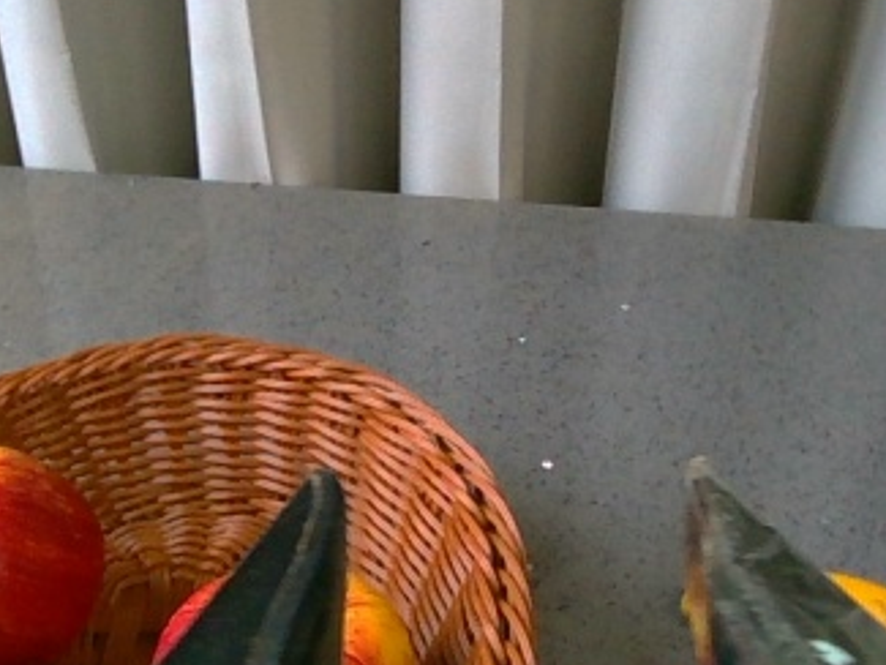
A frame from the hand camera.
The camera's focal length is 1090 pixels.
Prompt: How far apart are the jaw tips and the apple basket seen at 478,538? Tell me briefly.
Response: Around 9.6 inches, I'd say.

